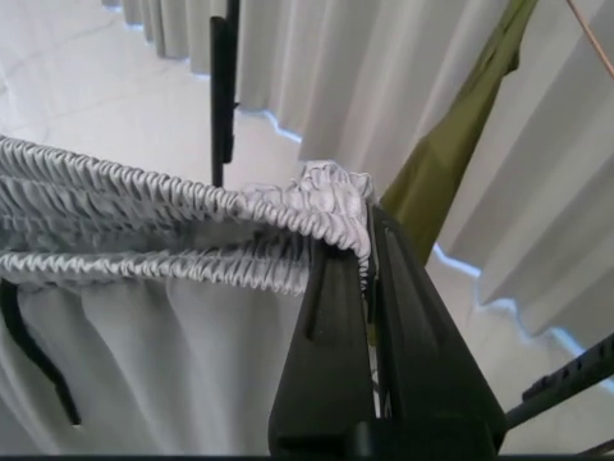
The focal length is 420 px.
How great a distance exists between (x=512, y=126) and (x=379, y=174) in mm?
499

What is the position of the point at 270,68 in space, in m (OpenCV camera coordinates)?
(-0.139, -0.623, 1.597)

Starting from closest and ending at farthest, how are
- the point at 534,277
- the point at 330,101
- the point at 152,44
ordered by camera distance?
the point at 534,277, the point at 330,101, the point at 152,44

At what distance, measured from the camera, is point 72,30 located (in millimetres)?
1935

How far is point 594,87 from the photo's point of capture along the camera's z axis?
2.881 feet

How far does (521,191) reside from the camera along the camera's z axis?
3.658 feet

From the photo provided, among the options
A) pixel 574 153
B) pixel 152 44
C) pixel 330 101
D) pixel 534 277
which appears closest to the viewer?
pixel 574 153

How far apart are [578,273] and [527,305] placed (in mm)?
213

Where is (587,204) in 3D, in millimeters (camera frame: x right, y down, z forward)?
(688, -64, 977)

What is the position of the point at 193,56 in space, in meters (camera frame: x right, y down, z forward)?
(-0.489, -0.751, 1.808)

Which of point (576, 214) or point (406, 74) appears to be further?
point (406, 74)

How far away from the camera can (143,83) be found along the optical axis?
1767 millimetres

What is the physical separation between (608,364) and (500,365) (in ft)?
2.43

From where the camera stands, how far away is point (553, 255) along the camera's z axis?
1.10 m

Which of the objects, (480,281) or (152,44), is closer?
(480,281)

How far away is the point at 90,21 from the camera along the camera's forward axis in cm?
200.6

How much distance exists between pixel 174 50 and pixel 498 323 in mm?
1738

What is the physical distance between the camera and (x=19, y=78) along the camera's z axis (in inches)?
65.04

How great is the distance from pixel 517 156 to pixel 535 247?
0.25m

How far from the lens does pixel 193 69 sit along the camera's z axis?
185.4cm

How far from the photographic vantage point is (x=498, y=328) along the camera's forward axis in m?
1.26

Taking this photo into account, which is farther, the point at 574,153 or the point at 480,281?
the point at 480,281

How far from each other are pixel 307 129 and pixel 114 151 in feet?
2.25
